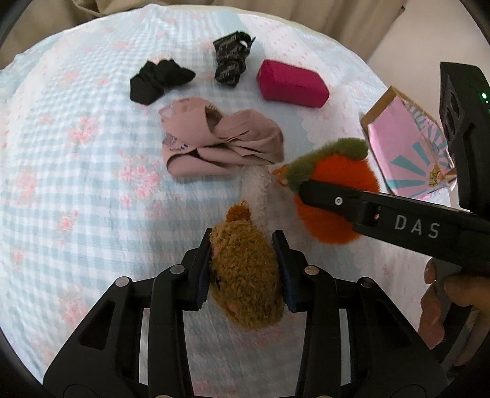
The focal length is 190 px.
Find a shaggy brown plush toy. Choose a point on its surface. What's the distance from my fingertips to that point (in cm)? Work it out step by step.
Where the fingertips would meet: pixel (243, 245), depth ≈ 13.1 cm
Shaggy brown plush toy: pixel (245, 275), depth ≈ 8.5 cm
Forward = object depth - fingertip depth = 8.5 - 13.1 = -4.6 cm
Right of the fingertips ≈ 0.1 cm
Down from the fingertips ≈ 0.3 cm
Distance = √(forward² + right² + down²) = √((-4.6)² + 0.1² + 0.3²) = 4.6 cm
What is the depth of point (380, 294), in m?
0.056
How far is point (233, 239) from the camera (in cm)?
9.9
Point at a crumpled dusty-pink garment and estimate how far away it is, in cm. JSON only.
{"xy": [214, 144], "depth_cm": 14.5}
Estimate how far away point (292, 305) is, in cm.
6.6
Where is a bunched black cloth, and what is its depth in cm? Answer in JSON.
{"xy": [160, 80], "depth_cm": 16.9}
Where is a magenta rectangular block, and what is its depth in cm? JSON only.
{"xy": [291, 84], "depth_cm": 20.7}
